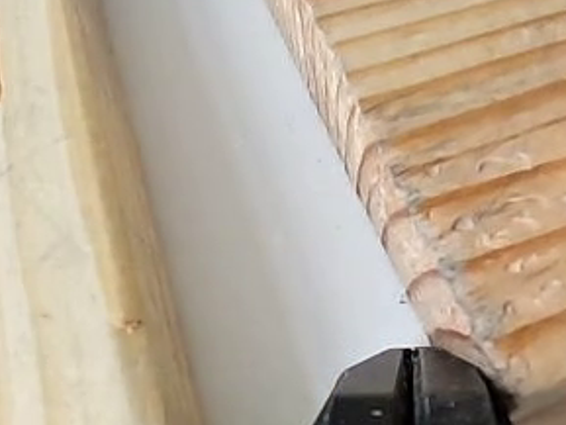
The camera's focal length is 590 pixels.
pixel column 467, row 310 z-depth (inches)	3
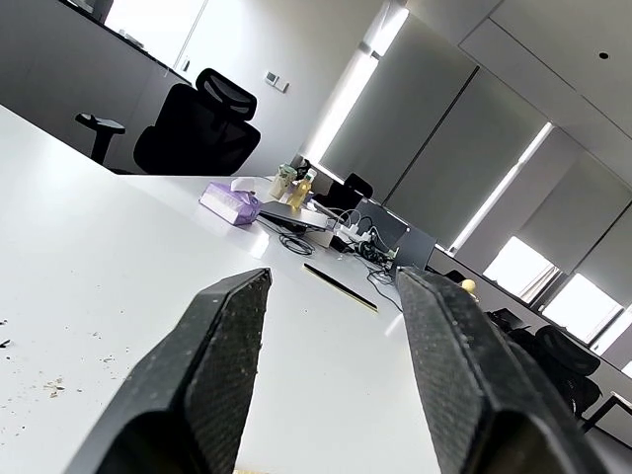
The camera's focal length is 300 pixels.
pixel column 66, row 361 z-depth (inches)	8
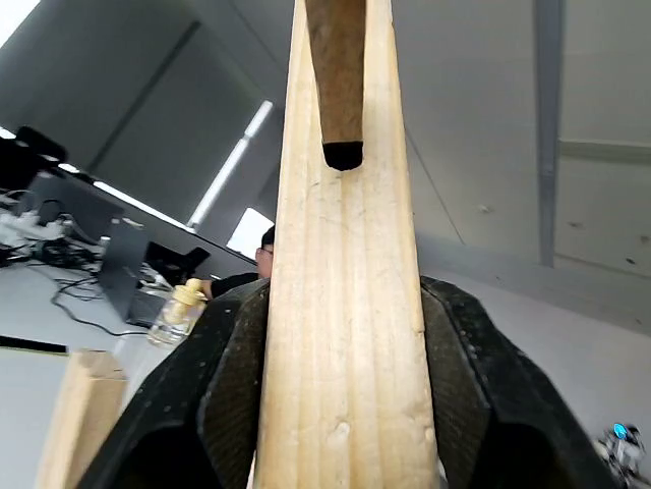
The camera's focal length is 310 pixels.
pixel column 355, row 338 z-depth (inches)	3
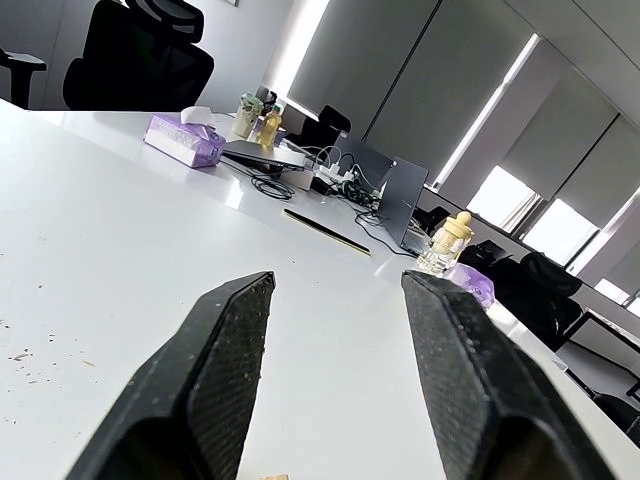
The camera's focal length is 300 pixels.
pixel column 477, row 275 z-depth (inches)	32
